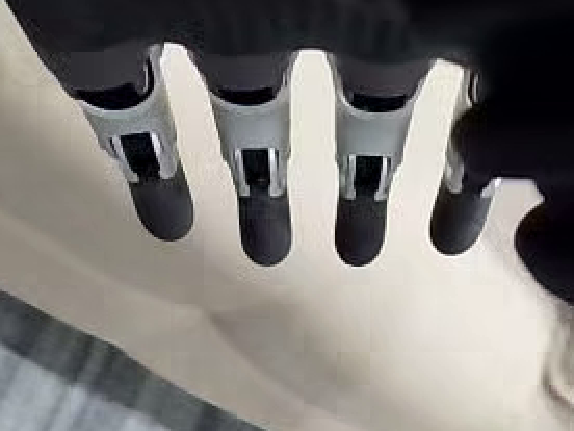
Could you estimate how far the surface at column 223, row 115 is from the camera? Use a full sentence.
Along the camera's viewing axis, the surface at column 223, row 115 is 14.9 centimeters out.
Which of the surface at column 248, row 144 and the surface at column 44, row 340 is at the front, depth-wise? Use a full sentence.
In the comparison between the surface at column 248, row 144 and the surface at column 44, row 340, the closer to the camera is the surface at column 248, row 144.
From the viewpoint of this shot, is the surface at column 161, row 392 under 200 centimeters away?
Yes.
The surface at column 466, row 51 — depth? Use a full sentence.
The camera sees the surface at column 466, row 51 at a depth of 6.7 centimeters.
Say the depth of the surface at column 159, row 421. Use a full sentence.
The surface at column 159, row 421 has a depth from the camera of 66.4 centimeters.
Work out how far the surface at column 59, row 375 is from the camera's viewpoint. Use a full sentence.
The surface at column 59, row 375 appears at a camera distance of 62.5 centimeters.
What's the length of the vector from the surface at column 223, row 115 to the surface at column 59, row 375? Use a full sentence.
Measured point to point, the surface at column 223, row 115 and the surface at column 59, row 375 are 54.6 centimeters apart.
